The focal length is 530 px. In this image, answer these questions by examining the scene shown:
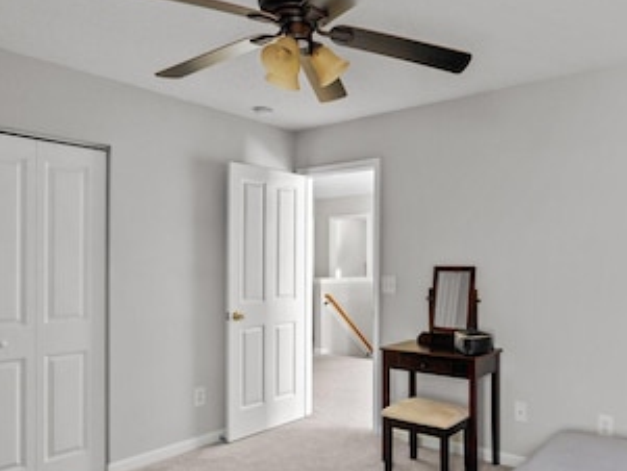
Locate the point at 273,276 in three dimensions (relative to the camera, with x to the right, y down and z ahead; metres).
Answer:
(-0.27, 0.33, 4.25)

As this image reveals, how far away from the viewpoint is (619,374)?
2689 mm

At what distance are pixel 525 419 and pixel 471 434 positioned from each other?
0.44 m

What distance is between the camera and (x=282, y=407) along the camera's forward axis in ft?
14.0

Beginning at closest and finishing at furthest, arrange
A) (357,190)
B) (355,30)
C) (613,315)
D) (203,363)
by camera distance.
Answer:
(355,30) < (613,315) < (203,363) < (357,190)

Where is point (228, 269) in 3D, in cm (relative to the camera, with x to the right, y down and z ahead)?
(-57, 26, 398)

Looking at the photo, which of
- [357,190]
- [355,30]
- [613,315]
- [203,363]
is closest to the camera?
[355,30]

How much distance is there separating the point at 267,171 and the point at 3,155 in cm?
166

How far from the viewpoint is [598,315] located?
279 centimetres

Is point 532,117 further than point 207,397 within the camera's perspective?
No

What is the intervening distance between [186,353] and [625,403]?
2855mm

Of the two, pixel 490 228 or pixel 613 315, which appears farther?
pixel 490 228

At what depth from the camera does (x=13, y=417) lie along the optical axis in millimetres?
3160

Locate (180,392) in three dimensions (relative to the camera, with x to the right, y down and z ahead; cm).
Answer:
(-88, 110, 380)

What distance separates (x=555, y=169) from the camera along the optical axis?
3030 millimetres

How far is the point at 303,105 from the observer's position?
3.86 meters

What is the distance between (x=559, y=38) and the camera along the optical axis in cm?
255

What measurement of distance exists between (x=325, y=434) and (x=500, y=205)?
2145mm

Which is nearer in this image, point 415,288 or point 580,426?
point 580,426

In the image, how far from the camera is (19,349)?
3.20 meters

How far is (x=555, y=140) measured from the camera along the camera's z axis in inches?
120

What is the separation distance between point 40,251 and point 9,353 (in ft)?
1.89

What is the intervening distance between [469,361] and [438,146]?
1511 mm
